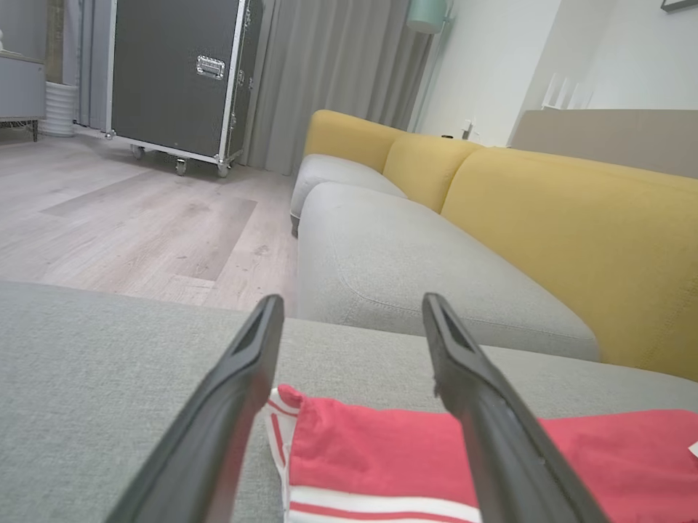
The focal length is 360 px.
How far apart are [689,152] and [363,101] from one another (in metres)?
2.847

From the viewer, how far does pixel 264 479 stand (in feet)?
0.629

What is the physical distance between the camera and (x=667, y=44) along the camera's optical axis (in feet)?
4.395

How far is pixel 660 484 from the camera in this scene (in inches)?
8.96

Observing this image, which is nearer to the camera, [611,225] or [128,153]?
[611,225]

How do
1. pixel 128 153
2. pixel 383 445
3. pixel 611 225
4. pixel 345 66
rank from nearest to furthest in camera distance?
pixel 383 445, pixel 611 225, pixel 128 153, pixel 345 66

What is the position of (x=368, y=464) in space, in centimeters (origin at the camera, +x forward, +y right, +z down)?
(19.2, 1.1, 11.3)

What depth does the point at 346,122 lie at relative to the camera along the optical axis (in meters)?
2.664

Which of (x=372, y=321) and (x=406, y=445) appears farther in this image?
(x=372, y=321)

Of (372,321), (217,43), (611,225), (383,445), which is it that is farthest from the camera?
(217,43)

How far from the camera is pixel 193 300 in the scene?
1.037 meters

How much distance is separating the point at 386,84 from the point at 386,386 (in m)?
3.561

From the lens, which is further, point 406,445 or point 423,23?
point 423,23

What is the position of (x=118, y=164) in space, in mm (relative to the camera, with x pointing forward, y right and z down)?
(2230, -1444, -610)

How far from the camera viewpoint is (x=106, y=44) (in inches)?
116.05

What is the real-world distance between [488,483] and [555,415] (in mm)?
322

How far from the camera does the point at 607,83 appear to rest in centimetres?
159.6

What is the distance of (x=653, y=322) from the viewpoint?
2.155ft

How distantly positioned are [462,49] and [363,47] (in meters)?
1.025

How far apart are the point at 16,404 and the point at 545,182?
1183 millimetres

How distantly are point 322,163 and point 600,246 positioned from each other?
5.089 feet

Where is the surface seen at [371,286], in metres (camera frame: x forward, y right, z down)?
(0.606, 0.038, 0.043)

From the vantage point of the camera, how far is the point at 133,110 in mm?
2202
